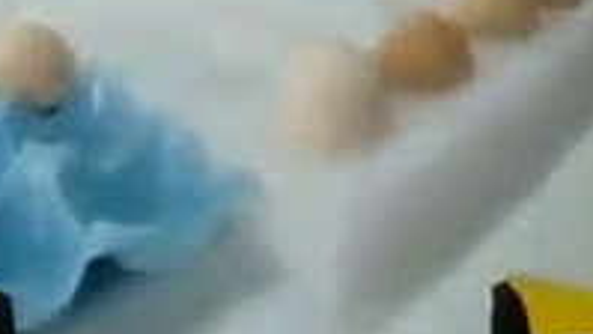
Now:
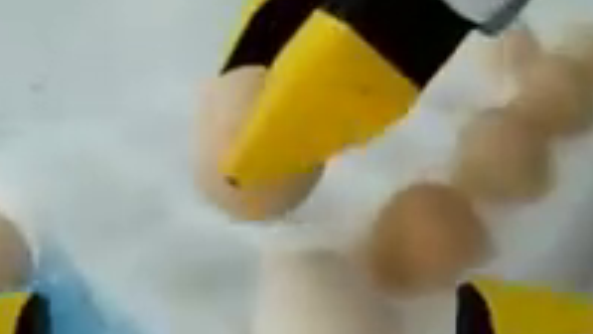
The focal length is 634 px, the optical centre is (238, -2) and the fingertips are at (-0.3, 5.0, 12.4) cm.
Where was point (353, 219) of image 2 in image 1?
[363, 34]
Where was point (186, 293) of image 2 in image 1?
[215, 91]
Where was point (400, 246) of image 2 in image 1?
[403, 56]
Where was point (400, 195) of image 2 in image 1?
[404, 18]
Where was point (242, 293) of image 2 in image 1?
[264, 89]
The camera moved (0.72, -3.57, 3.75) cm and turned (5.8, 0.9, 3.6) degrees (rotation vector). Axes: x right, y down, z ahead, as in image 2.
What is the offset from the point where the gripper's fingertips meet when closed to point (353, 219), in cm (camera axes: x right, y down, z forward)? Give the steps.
Match in image 1: (363, 34)
Lens distortion: too large to triangulate
Depth: about 21.6 cm
Right of the camera: about 4.1 cm
Down from the camera: about 8.0 cm
From the fingertips = (right, down, depth) - fingertips = (4.1, 8.0, 21.6) - (-0.3, 5.0, 12.4) = (4.4, 3.0, 9.2) cm
Between the fingers? no
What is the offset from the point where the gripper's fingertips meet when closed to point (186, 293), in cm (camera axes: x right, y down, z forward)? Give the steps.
Match in image 1: (215, 91)
Lens distortion: too large to triangulate
Depth: about 18.6 cm
Right of the camera: about -1.7 cm
Down from the camera: about 9.4 cm
From the fingertips = (right, down, depth) - fingertips = (-1.7, 9.4, 18.6) - (-0.3, 5.0, 12.4) = (-1.4, 4.4, 6.2) cm
Between the fingers? no
